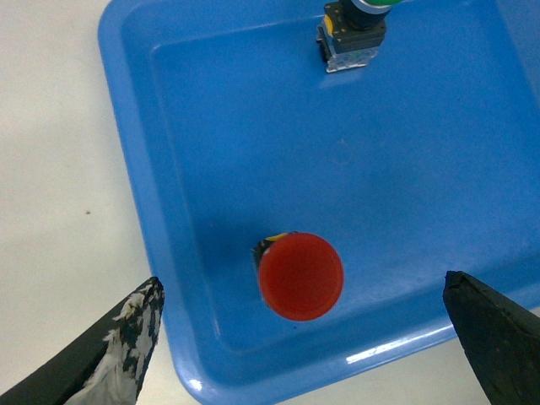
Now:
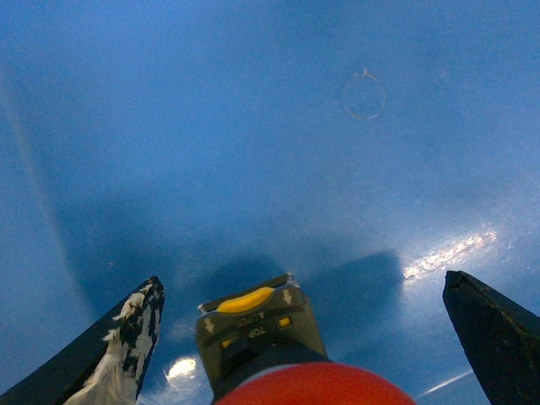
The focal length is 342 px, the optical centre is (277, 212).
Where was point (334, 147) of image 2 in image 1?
[323, 175]
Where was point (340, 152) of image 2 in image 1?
[326, 178]
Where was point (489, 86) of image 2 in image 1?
[406, 153]
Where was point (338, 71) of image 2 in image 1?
[329, 138]
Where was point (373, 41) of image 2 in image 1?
[348, 125]
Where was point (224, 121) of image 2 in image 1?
[270, 156]
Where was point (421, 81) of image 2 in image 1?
[371, 147]
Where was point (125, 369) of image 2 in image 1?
on the gripper
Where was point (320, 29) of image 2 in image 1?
[321, 117]
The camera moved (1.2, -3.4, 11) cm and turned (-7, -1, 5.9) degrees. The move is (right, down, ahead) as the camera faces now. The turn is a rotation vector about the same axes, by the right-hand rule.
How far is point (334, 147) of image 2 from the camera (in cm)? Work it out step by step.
In image 1: (323, 175)
Lens distortion: small
With the camera's turn undone = (323, 175) rotated by (7, 1, -5.9) degrees = (324, 127)
Shift in y = 127 − 147 = -20 px
Pixels from centre = 127 − 212 = -85 px
Depth = (focal length × move down − pixels from centre × move ahead) / shift = (342 × (-3.4) − (-85) × 11) / (-20) = (-1162.8 − (-935)) / (-20) = -227.8 / (-20) = 11.4 cm
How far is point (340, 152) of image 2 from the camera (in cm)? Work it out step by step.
In image 1: (326, 178)
Lens distortion: small
With the camera's turn undone = (326, 178) rotated by (7, 1, -5.9) degrees = (327, 130)
Shift in y = 130 − 152 = -22 px
Pixels from centre = 130 − 212 = -82 px
Depth = (focal length × move down − pixels from centre × move ahead) / shift = (342 × (-3.4) − (-82) × 11) / (-22) = (-1162.8 − (-902)) / (-22) = -260.8 / (-22) = 11.9 cm
